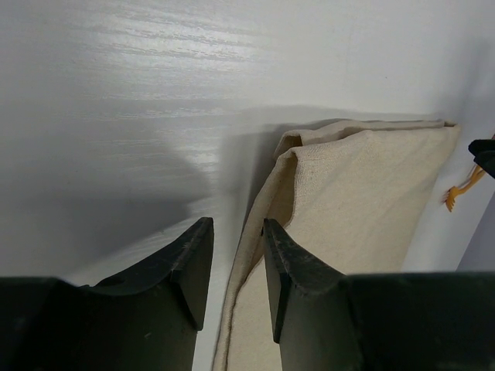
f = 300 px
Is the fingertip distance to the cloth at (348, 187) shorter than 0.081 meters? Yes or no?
No.
